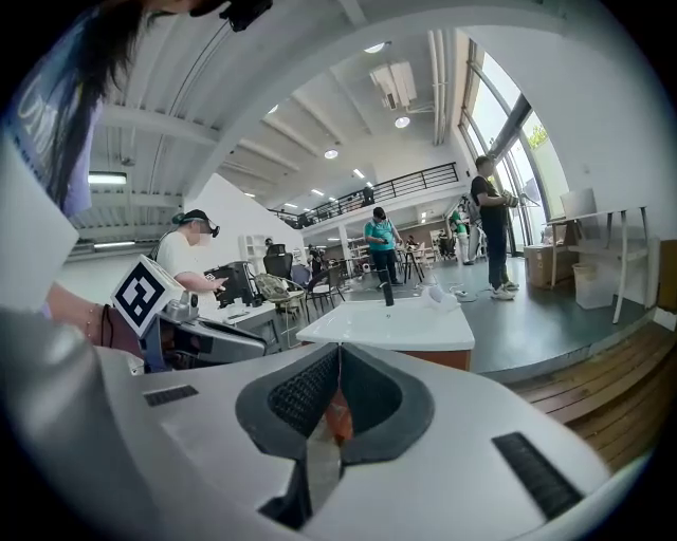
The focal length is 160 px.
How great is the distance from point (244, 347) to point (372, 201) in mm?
6596

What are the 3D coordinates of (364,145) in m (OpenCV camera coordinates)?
(0.906, -4.540, 5.199)

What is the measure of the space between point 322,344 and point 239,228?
178.40 inches

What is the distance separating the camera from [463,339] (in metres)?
0.34

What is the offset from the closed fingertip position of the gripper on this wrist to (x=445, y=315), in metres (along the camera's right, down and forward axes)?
(0.386, 0.129, 0.394)

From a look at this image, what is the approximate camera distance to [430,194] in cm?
501.3

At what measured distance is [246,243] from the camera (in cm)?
382.9

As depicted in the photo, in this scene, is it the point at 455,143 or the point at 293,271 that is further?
the point at 455,143

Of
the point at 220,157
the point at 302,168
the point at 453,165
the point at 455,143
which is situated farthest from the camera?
the point at 302,168

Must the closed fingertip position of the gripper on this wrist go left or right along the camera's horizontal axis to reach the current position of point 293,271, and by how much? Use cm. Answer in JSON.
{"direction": "left", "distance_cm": 82.4}

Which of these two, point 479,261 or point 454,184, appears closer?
point 479,261

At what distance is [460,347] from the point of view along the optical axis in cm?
33.3

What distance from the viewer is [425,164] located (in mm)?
4898

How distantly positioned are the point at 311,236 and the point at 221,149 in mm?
5199

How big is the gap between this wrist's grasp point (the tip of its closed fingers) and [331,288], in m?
1.92

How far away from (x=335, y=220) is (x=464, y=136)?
5.45 metres

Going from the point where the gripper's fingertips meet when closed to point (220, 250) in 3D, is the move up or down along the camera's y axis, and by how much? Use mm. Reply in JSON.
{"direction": "up", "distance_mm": 365}

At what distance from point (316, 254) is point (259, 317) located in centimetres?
366.4

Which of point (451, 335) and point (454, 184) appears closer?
point (451, 335)

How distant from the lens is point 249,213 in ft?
13.30

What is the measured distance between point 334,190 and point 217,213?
451.0 centimetres

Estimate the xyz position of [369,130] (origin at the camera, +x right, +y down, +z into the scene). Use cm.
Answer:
(104.5, -482.0, 468.2)

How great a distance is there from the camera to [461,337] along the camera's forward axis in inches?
13.64

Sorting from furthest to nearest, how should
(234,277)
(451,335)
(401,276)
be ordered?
(401,276) > (234,277) > (451,335)

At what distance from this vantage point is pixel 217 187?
10.188 feet

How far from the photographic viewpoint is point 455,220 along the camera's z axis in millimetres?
3573

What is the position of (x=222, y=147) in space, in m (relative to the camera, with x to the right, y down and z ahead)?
(-1.444, -1.444, 1.427)
